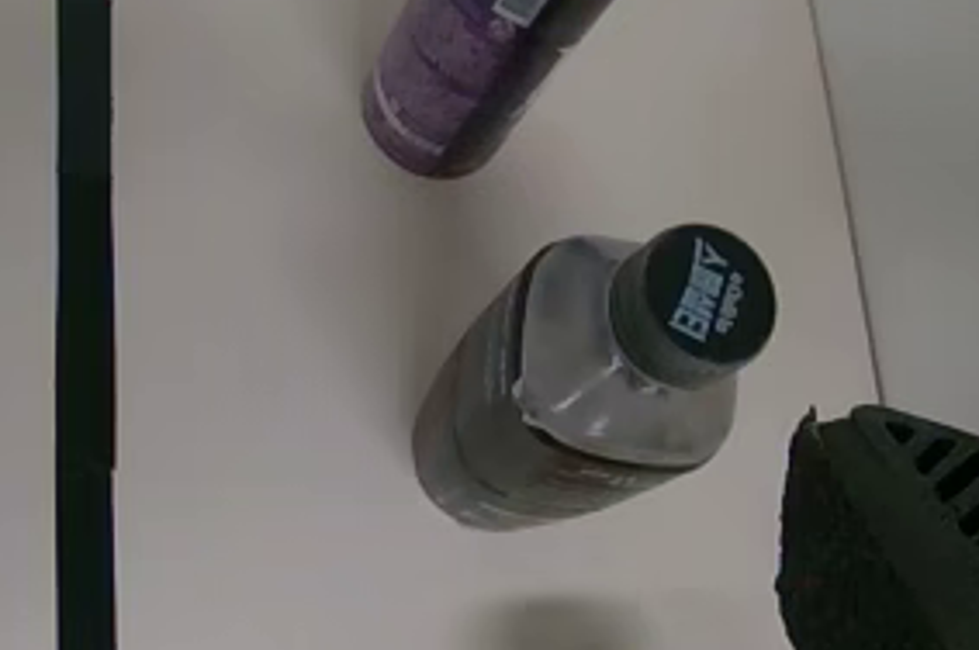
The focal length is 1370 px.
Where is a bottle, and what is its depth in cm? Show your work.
Pixel: (589, 385)
Edge pixels: (543, 251), (639, 489)
Apparent size = √((639 − 543)² + (489 − 251)²) = 257 px
Physical size ≈ 7.2 cm
Distance = focal length × physical size / apparent size = 1370 × 7.2 / 257 = 38.4 cm
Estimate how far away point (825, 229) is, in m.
0.563
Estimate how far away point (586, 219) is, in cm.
53.2
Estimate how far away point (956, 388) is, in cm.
51.1
